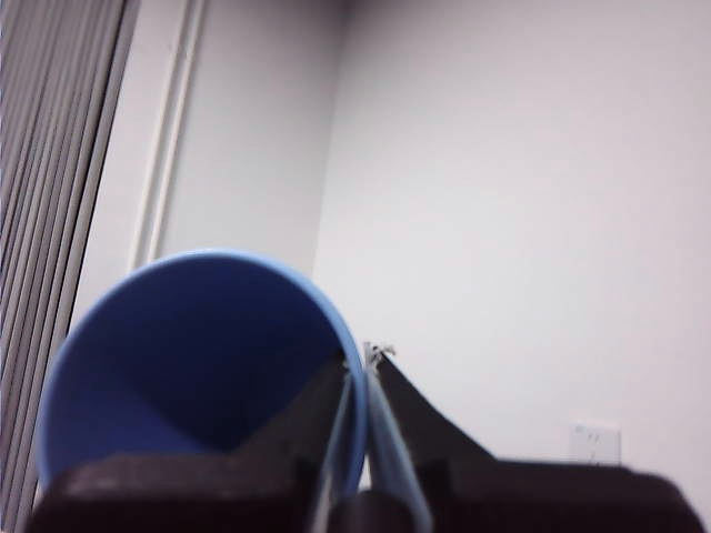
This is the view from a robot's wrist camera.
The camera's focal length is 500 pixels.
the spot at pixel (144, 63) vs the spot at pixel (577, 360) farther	The spot at pixel (144, 63).
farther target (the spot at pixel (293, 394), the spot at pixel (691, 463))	The spot at pixel (691, 463).
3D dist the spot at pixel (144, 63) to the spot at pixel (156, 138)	0.20 m.
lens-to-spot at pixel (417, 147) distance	1.36 m.
